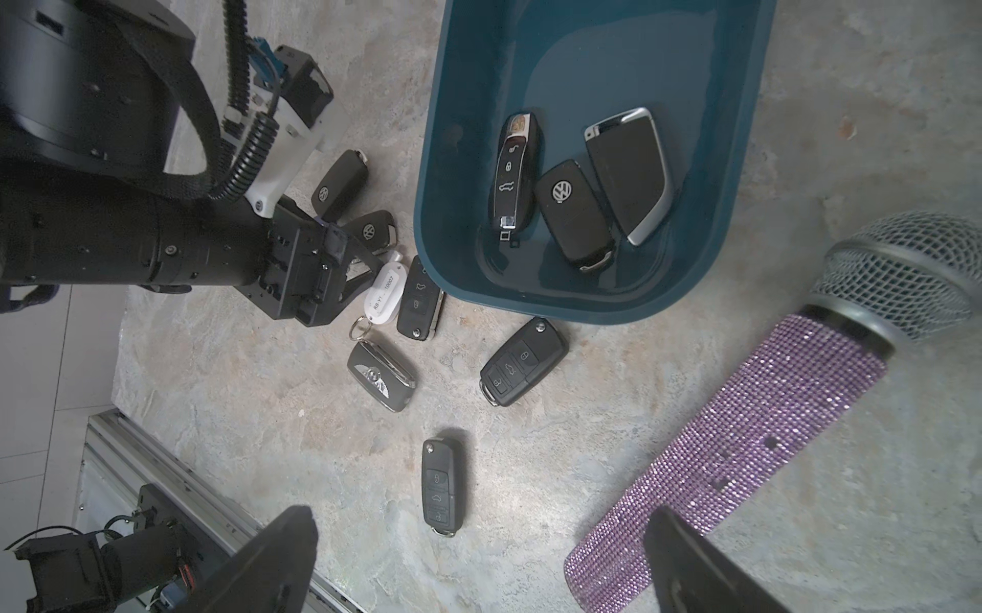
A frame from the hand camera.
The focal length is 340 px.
Question: Which side of the frame, left or right, holds the purple rhinestone microphone?
Answer: right

Question: If the purple rhinestone microphone must leave the photo by the nearest side, which way does it travel, left or right?
Answer: right

